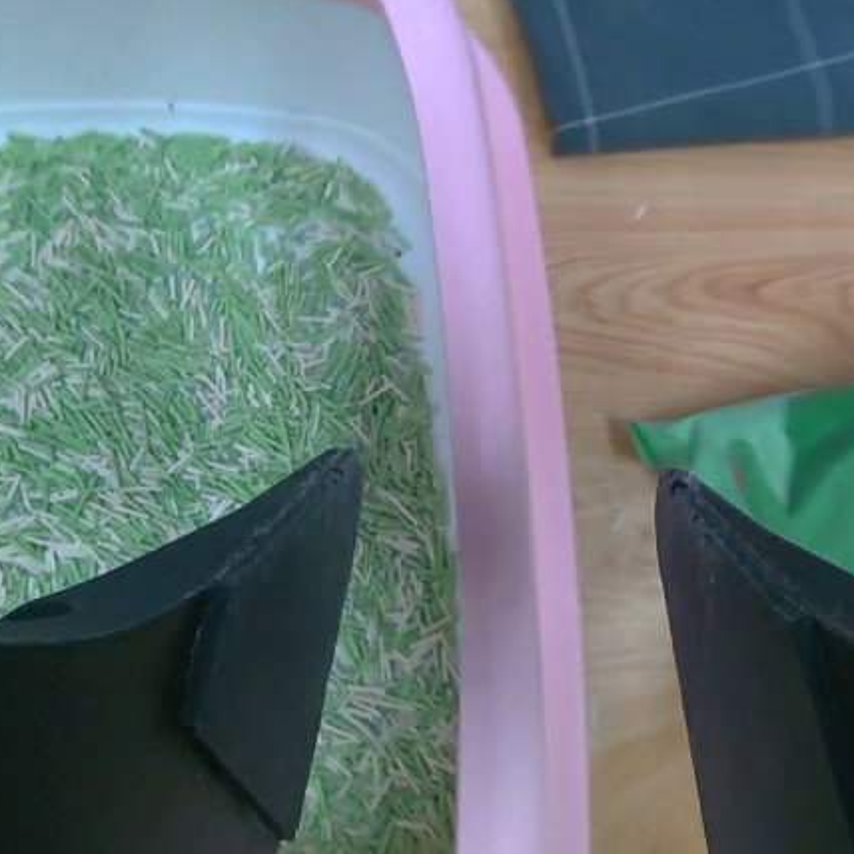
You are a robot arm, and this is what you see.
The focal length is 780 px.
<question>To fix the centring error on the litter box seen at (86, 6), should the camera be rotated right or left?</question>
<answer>Left</answer>
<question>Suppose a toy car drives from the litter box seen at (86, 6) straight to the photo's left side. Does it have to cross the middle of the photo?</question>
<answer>No</answer>
